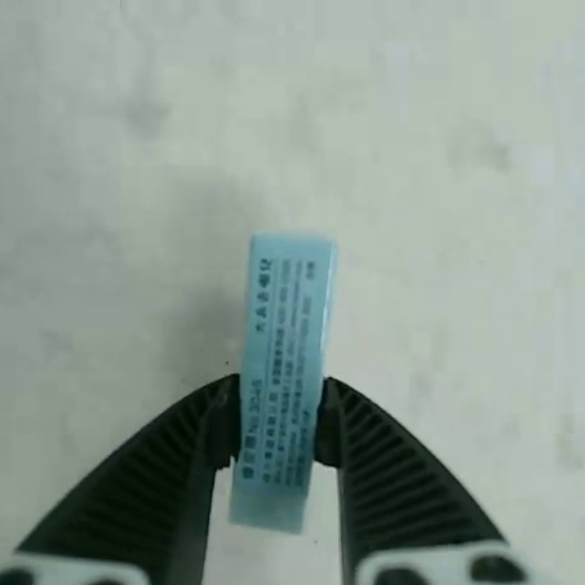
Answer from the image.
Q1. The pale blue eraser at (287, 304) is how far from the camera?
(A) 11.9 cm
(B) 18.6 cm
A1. (A) 11.9 cm

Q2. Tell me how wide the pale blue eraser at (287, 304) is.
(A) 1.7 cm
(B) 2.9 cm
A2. (A) 1.7 cm

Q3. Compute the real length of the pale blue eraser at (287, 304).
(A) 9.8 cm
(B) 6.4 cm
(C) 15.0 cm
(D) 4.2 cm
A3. (B) 6.4 cm

